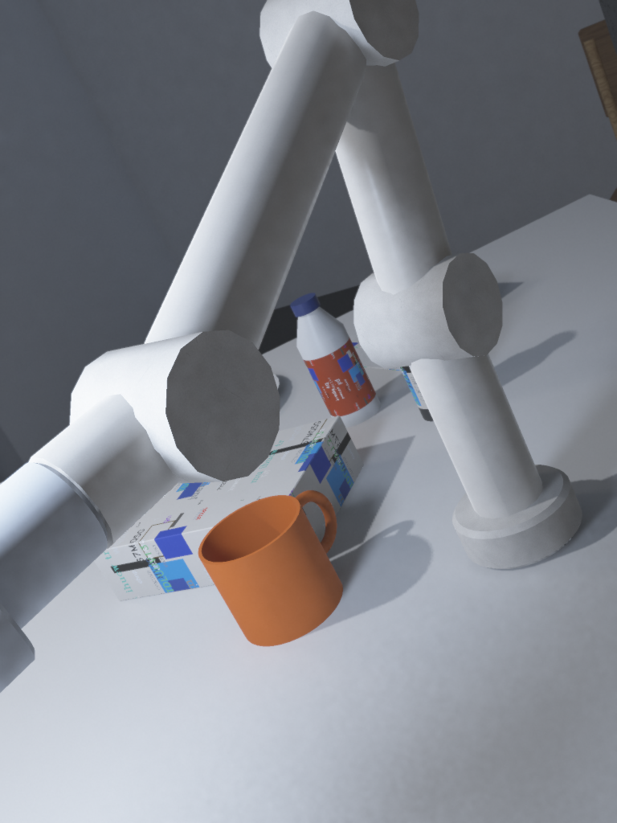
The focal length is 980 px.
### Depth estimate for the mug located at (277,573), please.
74.5 cm

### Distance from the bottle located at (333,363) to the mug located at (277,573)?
36.1 cm

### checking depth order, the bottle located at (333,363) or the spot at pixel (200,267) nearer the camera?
the spot at pixel (200,267)

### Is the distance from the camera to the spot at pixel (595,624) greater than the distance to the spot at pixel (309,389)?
no

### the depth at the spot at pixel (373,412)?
108.6 cm

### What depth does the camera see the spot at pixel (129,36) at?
445.2 cm

